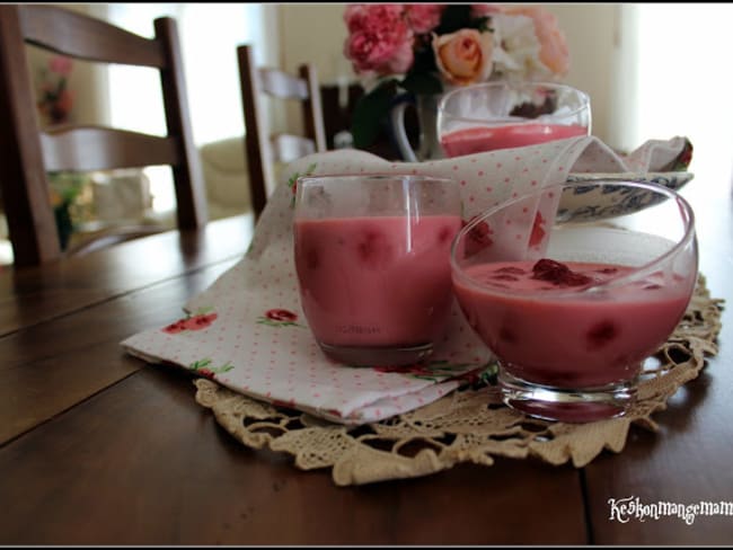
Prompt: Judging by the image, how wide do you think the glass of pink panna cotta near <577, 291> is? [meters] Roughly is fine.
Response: Looks like 0.11 meters.

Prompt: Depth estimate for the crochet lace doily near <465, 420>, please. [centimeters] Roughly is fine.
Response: Around 41 centimeters.

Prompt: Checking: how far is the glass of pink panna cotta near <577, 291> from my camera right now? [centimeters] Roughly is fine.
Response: The glass of pink panna cotta near <577, 291> sits about 40 centimeters away.

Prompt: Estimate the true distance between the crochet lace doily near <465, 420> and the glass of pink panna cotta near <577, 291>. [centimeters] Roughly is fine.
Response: I get 7 centimeters.

